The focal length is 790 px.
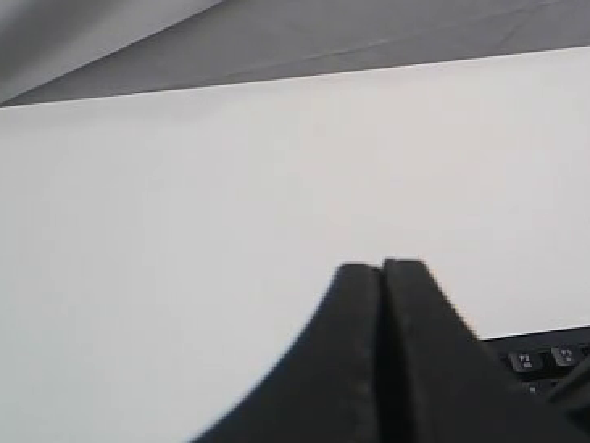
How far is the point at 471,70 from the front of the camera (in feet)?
2.031

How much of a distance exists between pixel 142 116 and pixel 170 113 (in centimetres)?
2.0

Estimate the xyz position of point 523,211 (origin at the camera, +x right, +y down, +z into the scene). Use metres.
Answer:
(0.137, -0.005, 0.468)

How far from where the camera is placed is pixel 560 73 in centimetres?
60.1

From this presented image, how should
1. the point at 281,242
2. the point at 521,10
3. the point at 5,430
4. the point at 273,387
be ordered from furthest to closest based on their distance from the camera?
the point at 521,10 → the point at 281,242 → the point at 5,430 → the point at 273,387

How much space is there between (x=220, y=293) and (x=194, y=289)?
0.016m

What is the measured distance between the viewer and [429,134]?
0.547 meters

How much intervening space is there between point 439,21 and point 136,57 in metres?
0.384

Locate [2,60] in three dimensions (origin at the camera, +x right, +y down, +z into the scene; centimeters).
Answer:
(-34.1, -19.1, 96.2)

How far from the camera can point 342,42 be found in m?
0.994

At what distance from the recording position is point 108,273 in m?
0.466

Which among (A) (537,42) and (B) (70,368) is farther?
(A) (537,42)

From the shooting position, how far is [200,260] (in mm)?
466

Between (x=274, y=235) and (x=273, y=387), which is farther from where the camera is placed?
(x=274, y=235)

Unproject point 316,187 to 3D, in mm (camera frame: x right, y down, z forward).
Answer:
(14, -22, 511)

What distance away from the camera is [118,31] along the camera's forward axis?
0.967 meters

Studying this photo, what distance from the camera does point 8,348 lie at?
0.425 meters

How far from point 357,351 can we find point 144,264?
1.279 ft

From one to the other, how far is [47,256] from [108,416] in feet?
0.448

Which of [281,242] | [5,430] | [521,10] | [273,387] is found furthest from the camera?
[521,10]

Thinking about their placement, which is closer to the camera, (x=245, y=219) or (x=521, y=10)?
(x=245, y=219)

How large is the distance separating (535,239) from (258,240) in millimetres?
161

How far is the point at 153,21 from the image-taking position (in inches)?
38.06
